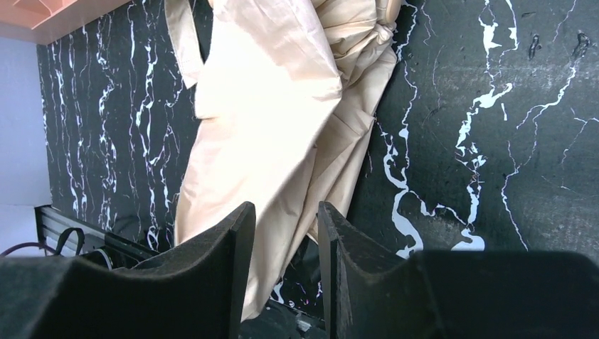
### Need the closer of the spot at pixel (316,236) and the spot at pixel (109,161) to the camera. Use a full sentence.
Between the spot at pixel (316,236) and the spot at pixel (109,161), the lens is nearest to the spot at pixel (316,236).

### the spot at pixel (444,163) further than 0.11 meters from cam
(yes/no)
yes

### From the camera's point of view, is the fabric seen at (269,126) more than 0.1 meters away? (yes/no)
yes

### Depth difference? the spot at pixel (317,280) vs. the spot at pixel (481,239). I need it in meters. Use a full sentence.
Along the optical axis, the spot at pixel (317,280) lies beyond the spot at pixel (481,239) by 0.077 meters.

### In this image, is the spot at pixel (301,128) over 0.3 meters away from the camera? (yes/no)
no

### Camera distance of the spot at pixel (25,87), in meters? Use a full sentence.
The spot at pixel (25,87) is at a depth of 0.620 meters.

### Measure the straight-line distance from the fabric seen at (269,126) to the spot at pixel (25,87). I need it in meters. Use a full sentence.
The 3D distance between the fabric seen at (269,126) and the spot at pixel (25,87) comes to 0.674 meters.

